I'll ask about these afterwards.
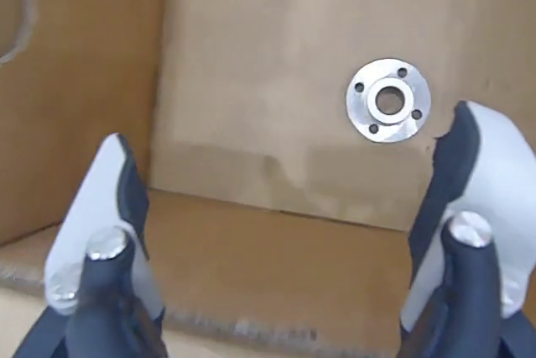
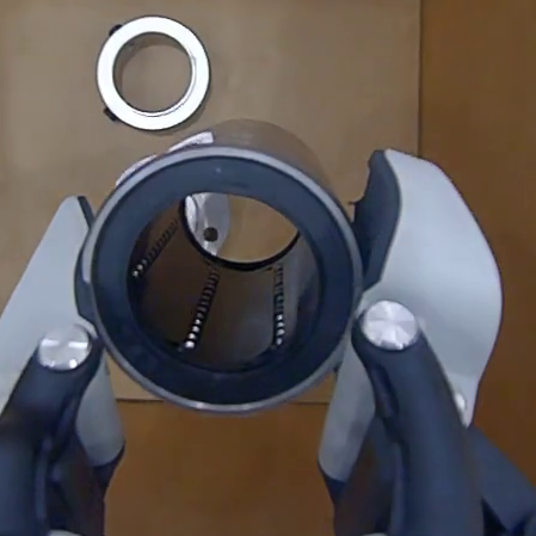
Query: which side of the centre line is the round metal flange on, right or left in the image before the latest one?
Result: Right.
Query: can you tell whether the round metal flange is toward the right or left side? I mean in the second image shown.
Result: Left.
